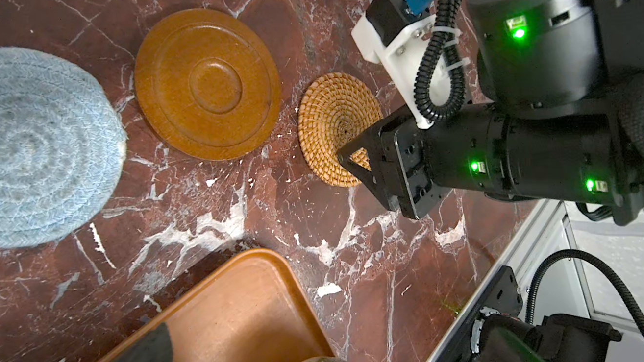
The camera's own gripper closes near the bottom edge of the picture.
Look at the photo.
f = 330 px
<question>How deep is the tan rattan coaster at (339, 109) relative to the fingertips, in the gripper's pointing direction? Measure in inches.</question>
<answer>Around 9.9 inches</answer>
<question>Check: the tan rattan coaster at (339, 109) lies to the left of the end effector?</question>
<answer>No</answer>
<question>Find the distance between the blue-grey coaster at (3, 142) and the camera. Measure in inches.</question>
<answer>Around 7.4 inches</answer>
<question>Does the blue-grey coaster at (3, 142) appear on the right-hand side relative to the gripper?</question>
<answer>No</answer>
